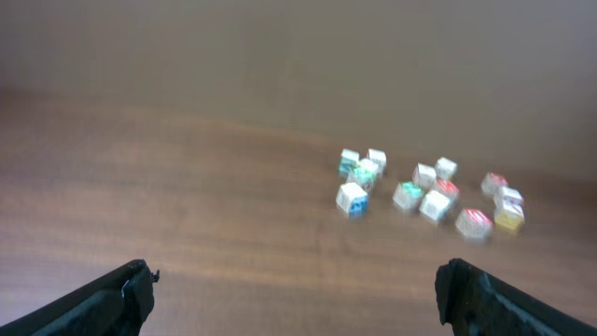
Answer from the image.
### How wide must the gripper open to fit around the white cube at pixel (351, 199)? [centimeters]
5 centimeters

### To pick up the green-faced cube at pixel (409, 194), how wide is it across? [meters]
0.04 meters

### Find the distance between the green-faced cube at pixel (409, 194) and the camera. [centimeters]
46 centimeters

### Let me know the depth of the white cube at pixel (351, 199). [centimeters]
41 centimeters

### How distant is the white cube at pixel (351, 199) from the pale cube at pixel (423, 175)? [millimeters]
182 millimeters

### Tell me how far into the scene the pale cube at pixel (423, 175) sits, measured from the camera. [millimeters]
521 millimeters

